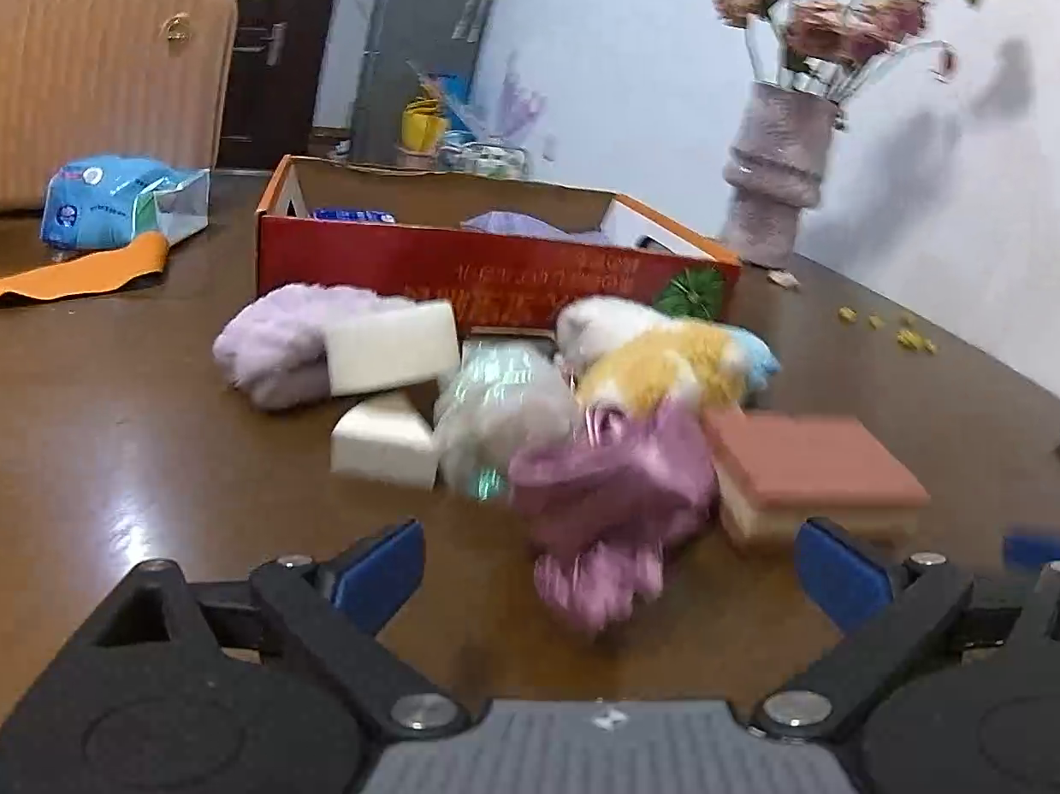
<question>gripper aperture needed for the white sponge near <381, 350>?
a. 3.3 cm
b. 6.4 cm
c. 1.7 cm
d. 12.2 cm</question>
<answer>a</answer>
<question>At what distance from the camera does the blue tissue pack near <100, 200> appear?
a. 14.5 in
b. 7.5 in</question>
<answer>a</answer>
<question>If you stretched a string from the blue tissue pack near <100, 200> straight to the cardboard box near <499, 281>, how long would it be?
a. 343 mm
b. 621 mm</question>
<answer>a</answer>
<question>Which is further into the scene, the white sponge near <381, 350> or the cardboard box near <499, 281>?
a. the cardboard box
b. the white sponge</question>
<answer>a</answer>
